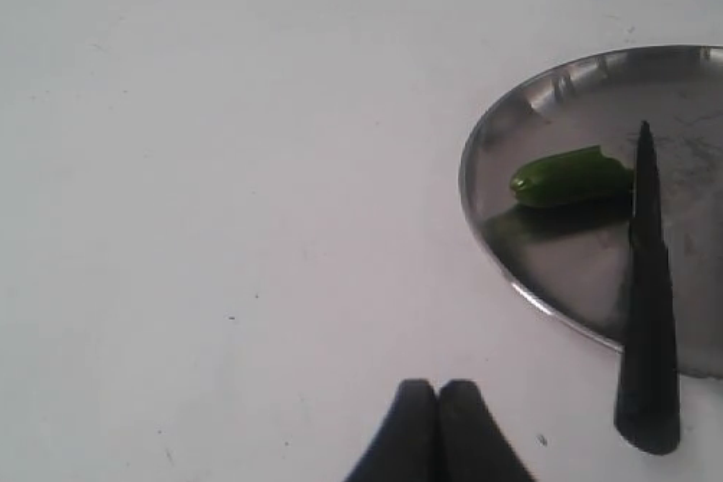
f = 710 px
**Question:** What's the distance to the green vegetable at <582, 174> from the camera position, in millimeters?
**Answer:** It's roughly 346 millimeters from the lens.

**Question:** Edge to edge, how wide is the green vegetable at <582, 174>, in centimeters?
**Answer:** I'd say 2.5 centimeters.

